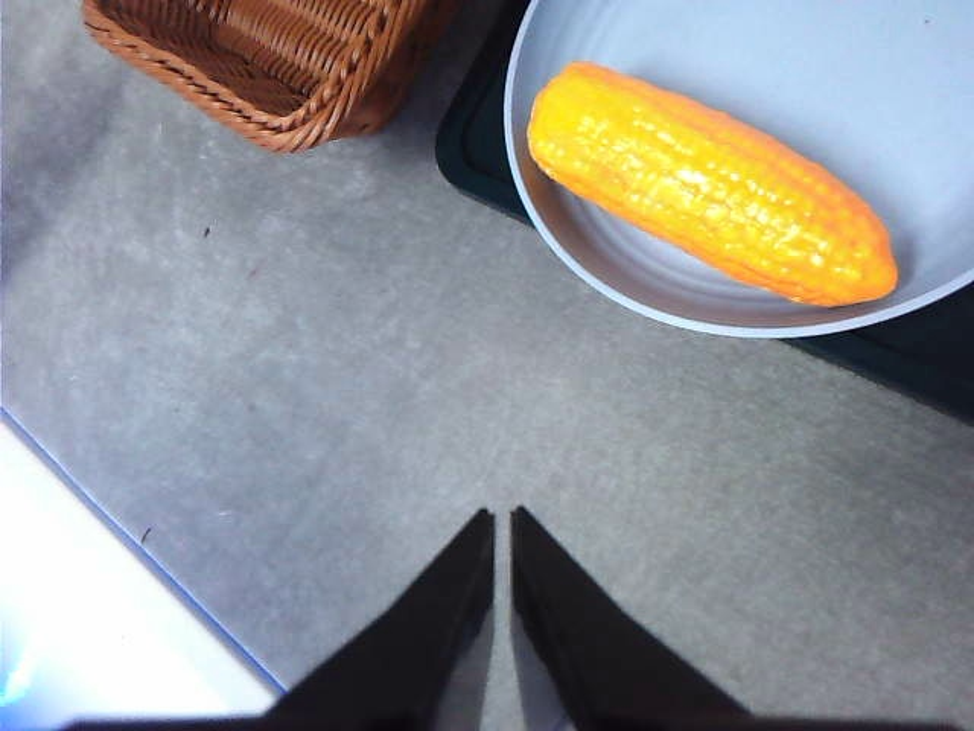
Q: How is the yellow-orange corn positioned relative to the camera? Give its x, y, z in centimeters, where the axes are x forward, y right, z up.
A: 22.5, 5.4, 6.6
